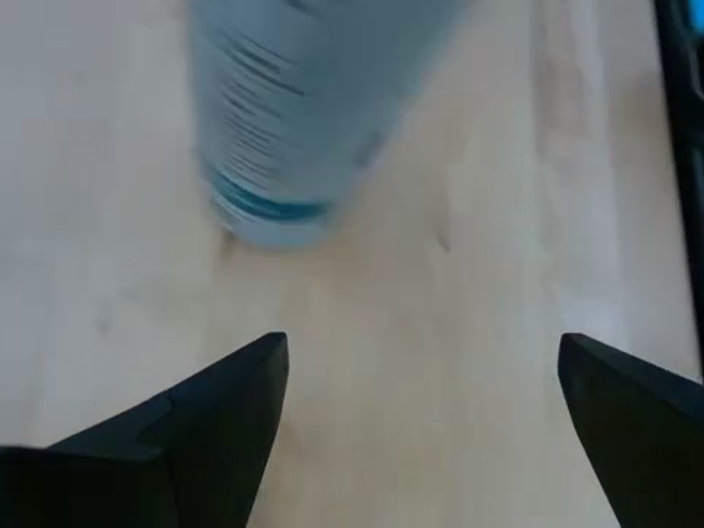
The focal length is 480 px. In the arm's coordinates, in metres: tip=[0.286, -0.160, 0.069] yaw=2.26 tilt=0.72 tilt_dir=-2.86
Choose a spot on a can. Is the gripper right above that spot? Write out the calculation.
Can: at (301, 109)
Spot straight below the gripper: (337, 377)
Error right in the image ~ -0.032 m
Error up in the image ~ 0.049 m
Image right, in the arm's axes = (cos(yaw), sin(yaw)) = (cos(2.26), sin(2.26)) = (-0.636, 0.772)
Image up, in the arm's axes = (-sin(yaw), cos(yaw)) = (-0.772, -0.636)
Move = error right * image right + error up * image up = -0.032 * (-0.636, 0.772) + 0.049 * (-0.772, -0.636) = (-0.017, -0.056) m
New position = tip + move = (0.286, -0.160) + (-0.017, -0.056) = (0.269, -0.216) m
Length of the move = sqrt((-0.017)**2 + (-0.056)**2) = 0.059 m
Lined up (within 0.02 m)? 0.059 >= 0.02, so no
